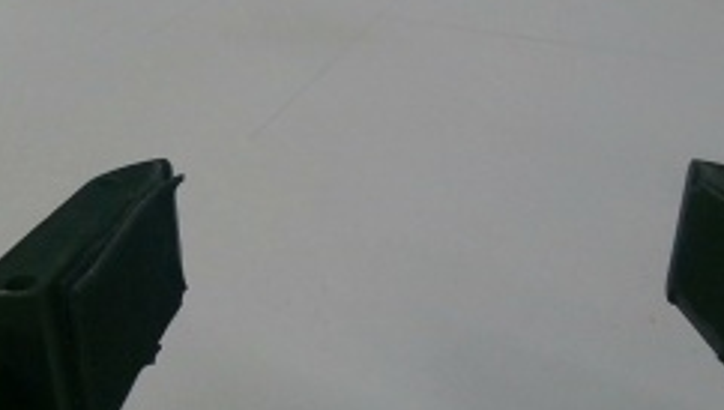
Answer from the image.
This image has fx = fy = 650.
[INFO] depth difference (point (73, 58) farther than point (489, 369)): 170 millimetres
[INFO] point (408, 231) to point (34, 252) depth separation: 164 millimetres
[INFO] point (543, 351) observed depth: 189 millimetres
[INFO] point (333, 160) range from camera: 269 millimetres
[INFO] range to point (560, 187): 246 millimetres
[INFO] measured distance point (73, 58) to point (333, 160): 182 millimetres
